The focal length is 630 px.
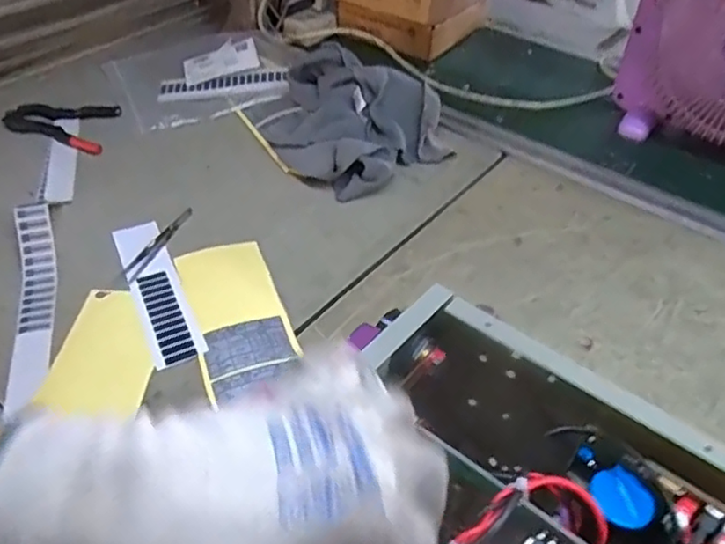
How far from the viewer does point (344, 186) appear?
72.3cm

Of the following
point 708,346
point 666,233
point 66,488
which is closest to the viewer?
point 66,488

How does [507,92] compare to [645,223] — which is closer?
[645,223]

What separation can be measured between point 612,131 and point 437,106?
247mm

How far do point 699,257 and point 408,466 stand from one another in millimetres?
546

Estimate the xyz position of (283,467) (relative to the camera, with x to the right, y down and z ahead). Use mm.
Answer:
(-26, 66, 212)

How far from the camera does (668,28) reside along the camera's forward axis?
2.445 feet

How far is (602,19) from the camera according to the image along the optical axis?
3.792 feet

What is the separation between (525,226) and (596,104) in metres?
0.328

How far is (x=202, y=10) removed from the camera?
109.4 cm

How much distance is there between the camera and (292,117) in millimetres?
822

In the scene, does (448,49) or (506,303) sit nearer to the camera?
(506,303)

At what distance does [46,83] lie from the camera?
2.941 ft

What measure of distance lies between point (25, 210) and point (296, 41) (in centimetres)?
54.2

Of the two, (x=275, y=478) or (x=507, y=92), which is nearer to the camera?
(x=275, y=478)

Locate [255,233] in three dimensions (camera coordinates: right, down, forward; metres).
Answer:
(-0.113, -0.040, 0.668)

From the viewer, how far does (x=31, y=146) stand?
30.15 inches

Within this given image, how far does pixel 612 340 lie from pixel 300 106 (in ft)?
1.579

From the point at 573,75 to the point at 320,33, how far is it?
0.408 m

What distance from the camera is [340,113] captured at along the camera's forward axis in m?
0.768

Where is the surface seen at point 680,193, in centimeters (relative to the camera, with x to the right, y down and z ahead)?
(39.2, -9.7, 78.1)

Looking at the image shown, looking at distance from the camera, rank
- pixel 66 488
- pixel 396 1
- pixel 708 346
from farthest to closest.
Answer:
pixel 396 1, pixel 708 346, pixel 66 488

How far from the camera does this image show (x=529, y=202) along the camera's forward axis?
2.368 ft
